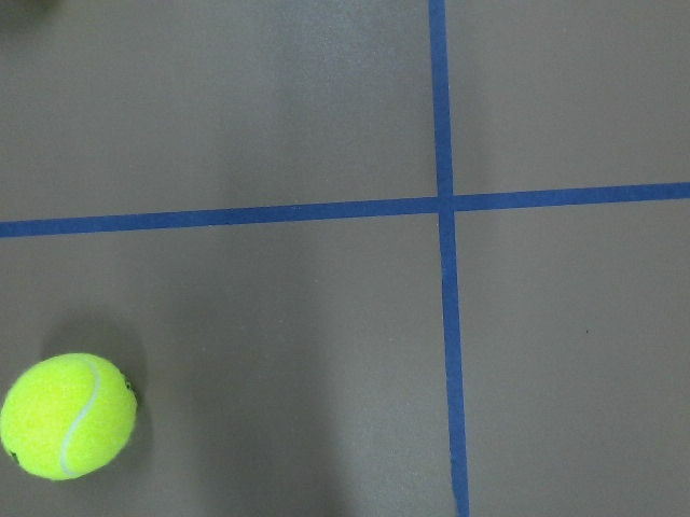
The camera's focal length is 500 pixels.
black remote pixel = not in the image
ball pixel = <66, 416>
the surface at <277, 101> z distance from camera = 31.5cm
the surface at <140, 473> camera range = 32.2cm
